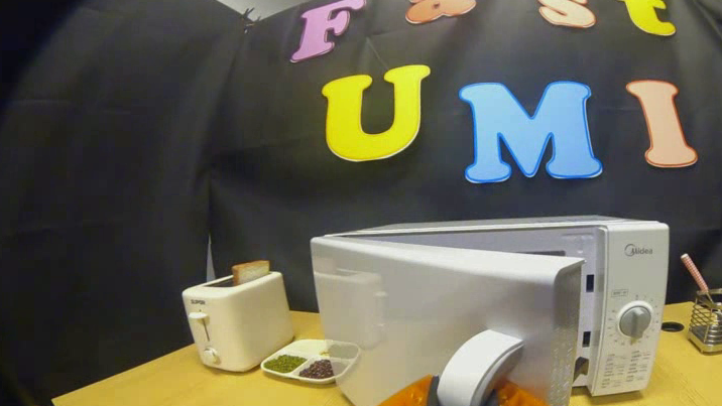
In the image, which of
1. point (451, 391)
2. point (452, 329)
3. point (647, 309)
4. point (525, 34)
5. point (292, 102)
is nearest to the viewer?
point (451, 391)

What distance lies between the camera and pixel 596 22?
0.668m

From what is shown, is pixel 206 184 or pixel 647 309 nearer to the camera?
pixel 647 309

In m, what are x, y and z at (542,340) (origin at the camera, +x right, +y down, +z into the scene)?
(0.067, 0.061, 0.103)

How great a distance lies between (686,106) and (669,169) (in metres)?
0.244

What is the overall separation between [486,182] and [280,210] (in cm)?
57.1

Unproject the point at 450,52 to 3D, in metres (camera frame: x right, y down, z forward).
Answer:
(0.210, -0.492, 0.822)

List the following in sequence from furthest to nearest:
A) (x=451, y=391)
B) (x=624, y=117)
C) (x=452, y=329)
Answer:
(x=624, y=117) > (x=452, y=329) > (x=451, y=391)

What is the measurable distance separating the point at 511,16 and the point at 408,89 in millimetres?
415

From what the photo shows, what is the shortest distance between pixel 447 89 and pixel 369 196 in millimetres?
380

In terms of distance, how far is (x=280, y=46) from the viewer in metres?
1.081

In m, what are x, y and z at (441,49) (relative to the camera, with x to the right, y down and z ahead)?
(0.187, -0.508, 0.835)

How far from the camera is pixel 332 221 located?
878 millimetres

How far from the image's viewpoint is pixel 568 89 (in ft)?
2.227

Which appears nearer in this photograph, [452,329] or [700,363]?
[452,329]

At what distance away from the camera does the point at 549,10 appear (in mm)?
728

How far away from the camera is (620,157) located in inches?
23.71

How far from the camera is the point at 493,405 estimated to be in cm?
8.9

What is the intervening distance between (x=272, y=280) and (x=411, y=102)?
59.9 cm

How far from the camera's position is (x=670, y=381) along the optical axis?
21.2 cm

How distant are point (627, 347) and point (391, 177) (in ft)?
2.224

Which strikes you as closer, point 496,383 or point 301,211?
point 496,383

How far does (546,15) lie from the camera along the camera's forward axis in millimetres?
729
